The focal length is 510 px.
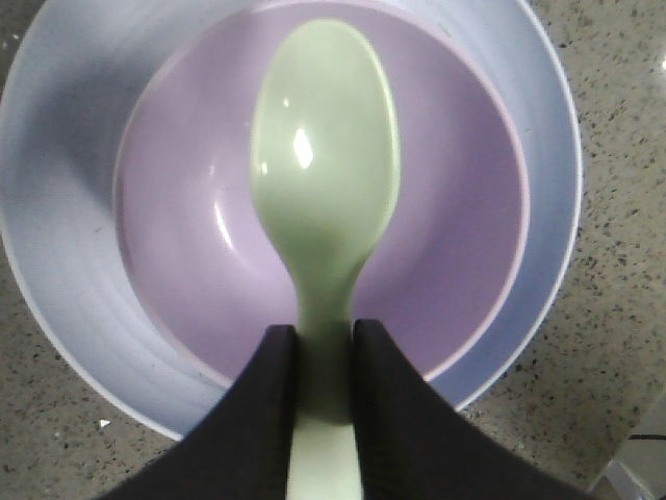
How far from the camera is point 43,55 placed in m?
0.20

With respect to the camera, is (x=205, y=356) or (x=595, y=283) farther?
(x=595, y=283)

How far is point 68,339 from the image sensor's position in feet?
0.64

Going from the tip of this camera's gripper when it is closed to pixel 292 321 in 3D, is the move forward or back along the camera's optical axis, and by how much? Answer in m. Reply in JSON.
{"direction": "forward", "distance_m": 0.085}

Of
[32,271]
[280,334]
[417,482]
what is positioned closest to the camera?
[417,482]

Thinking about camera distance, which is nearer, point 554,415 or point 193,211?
point 193,211

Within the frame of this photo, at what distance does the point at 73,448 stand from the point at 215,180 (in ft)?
0.42

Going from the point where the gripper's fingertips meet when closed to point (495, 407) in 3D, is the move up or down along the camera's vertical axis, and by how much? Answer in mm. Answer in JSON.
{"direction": "down", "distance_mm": 52}

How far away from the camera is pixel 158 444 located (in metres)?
0.22

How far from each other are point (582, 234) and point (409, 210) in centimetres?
8.8

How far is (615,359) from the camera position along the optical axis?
238 mm

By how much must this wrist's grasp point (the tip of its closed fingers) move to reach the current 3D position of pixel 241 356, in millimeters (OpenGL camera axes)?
(-28, -15, -56)

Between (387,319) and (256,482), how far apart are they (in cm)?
14.4

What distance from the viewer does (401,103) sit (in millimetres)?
199

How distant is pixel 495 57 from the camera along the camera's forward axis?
0.722 ft

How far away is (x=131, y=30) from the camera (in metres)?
0.21

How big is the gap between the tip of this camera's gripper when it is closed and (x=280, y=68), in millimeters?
69

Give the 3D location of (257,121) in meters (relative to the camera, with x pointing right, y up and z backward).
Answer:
(-0.015, 0.025, -0.120)

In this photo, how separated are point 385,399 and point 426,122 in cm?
13.8

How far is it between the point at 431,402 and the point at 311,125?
2.63 inches

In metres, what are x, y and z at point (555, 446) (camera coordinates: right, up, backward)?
(0.106, -0.100, -0.236)

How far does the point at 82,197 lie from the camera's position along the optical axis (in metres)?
0.21

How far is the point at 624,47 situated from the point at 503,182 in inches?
4.65

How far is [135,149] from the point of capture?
0.18 metres

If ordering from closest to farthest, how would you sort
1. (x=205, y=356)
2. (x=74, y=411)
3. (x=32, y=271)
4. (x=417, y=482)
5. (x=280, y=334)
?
(x=417, y=482)
(x=280, y=334)
(x=205, y=356)
(x=32, y=271)
(x=74, y=411)

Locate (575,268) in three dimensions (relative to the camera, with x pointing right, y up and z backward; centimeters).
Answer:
(11.6, -1.9, -23.8)
